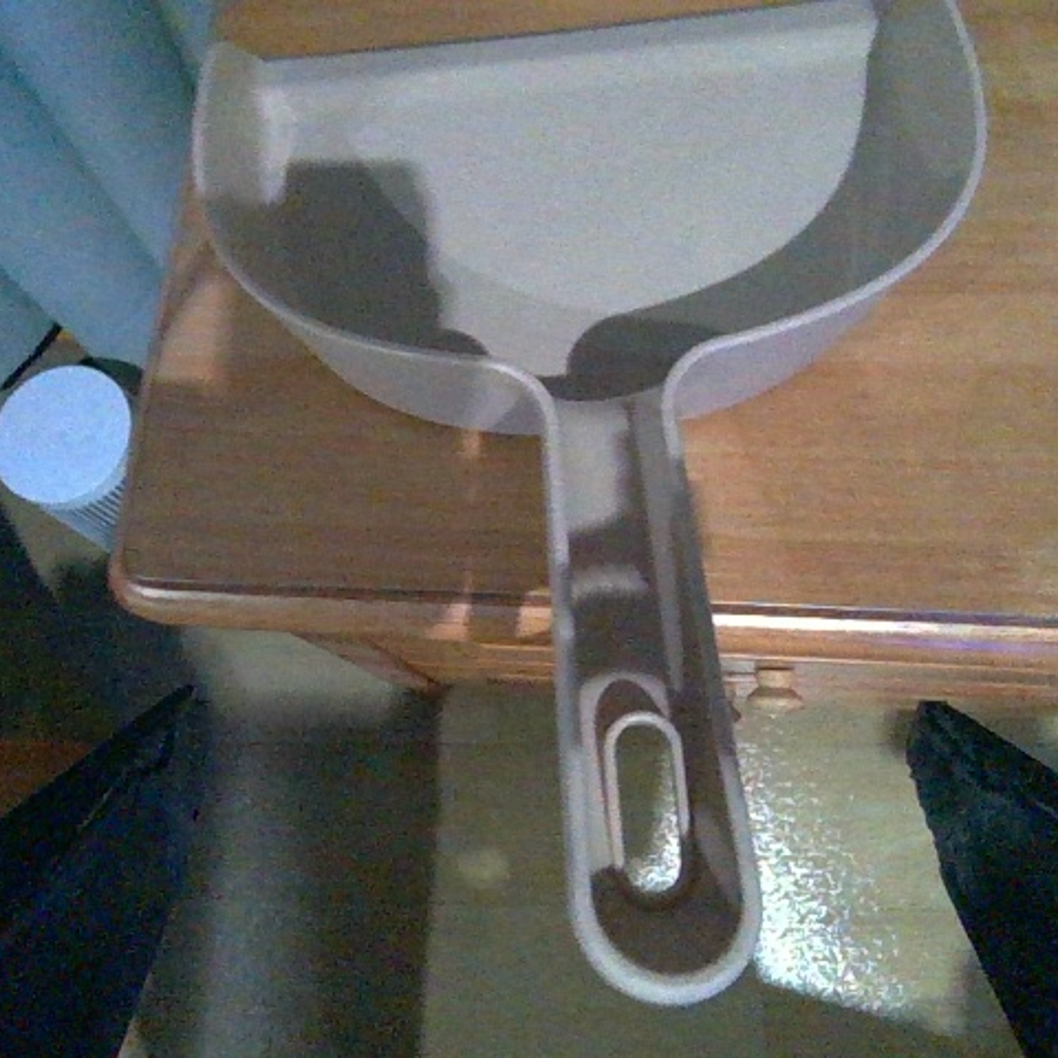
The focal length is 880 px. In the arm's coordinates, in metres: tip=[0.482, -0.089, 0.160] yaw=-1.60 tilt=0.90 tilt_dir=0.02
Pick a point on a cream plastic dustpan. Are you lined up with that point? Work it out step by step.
Cream plastic dustpan: pixel (591, 236)
Going straight down, the gripper lands at: (543, 777)
Error right in the image ~ 0.020 m
Error up in the image ~ 0.182 m
Image right, in the arm's axes = (cos(yaw), sin(yaw)) = (cos(-1.60), sin(-1.60)) = (-0.029, -1.000)
Image up, in the arm's axes = (-sin(yaw), cos(yaw)) = (1.000, -0.029)
Move = error right * image right + error up * image up = 0.020 * (-0.029, -1.000) + 0.182 * (1.000, -0.029) = (0.181, -0.025) m
New position = tip + move = (0.482, -0.089) + (0.181, -0.025) = (0.663, -0.114) m
Length of the move = sqrt(0.181**2 + (-0.025)**2) = 0.183 m
Lined up (within 0.02 m)? 0.183 >= 0.02, so no
